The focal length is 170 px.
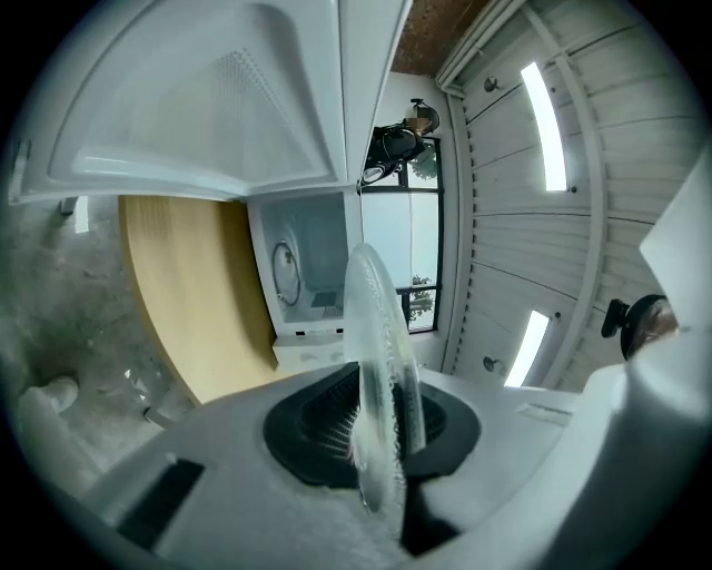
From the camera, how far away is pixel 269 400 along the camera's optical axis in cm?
6.1

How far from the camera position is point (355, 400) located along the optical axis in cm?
9.6

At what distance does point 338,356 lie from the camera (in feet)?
1.25

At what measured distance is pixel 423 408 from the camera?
2.59 inches

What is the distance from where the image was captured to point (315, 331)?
15.37 inches

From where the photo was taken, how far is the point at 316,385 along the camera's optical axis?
0.07m

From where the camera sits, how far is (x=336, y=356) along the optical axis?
0.38 meters

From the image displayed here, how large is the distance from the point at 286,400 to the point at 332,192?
0.34 metres

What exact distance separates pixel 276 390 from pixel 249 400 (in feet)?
0.04

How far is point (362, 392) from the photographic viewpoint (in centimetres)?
10.0

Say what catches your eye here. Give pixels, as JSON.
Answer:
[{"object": "plate", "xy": [382, 366]}]

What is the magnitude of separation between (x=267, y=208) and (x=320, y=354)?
1.167ft

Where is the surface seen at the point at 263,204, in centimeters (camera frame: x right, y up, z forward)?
(-19.6, 16.5, 30.2)

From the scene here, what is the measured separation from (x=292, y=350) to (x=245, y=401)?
0.34 metres

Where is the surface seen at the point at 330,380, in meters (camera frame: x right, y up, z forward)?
(-0.014, -0.051, 0.081)
